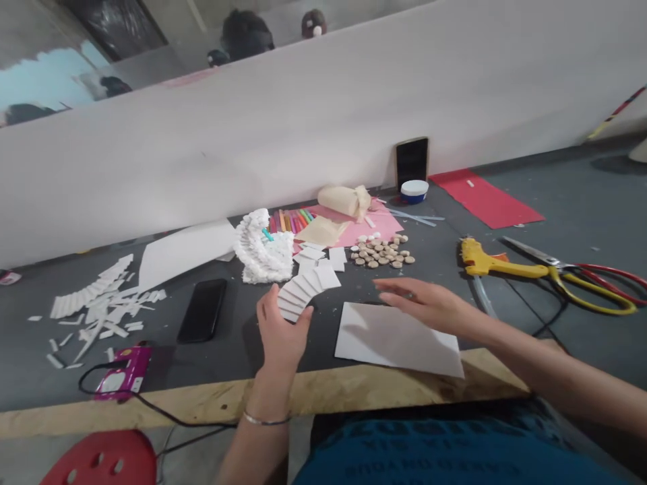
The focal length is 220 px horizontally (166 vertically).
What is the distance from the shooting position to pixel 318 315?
40.9 centimetres

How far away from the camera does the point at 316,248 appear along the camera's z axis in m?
0.513

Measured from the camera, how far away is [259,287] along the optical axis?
0.479 metres

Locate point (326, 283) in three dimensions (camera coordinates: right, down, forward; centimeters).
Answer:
(0.5, 9.1, 36.4)

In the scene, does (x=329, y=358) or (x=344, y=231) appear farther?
(x=344, y=231)

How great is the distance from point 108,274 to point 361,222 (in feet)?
2.395

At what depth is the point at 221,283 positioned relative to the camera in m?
0.493

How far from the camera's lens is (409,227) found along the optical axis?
533 millimetres

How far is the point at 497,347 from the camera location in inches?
9.48

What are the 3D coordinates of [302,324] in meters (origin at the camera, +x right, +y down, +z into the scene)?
(-0.033, 0.169, 0.336)

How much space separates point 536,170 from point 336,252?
0.563m

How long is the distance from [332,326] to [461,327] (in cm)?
20.4

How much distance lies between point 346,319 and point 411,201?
16.63 inches

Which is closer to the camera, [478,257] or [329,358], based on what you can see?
[329,358]

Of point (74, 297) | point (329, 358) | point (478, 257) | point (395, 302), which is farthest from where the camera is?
point (74, 297)

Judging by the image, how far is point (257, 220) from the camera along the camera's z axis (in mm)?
448

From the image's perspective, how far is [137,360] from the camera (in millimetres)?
369

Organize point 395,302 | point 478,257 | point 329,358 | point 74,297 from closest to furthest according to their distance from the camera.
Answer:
point 395,302, point 329,358, point 478,257, point 74,297

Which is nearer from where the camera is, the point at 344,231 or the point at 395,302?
the point at 395,302

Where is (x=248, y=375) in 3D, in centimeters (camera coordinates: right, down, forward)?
(-12.5, 29.1, 34.6)

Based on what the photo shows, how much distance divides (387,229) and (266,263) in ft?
0.993

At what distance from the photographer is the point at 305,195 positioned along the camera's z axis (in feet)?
2.128

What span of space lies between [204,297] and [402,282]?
1.348 ft
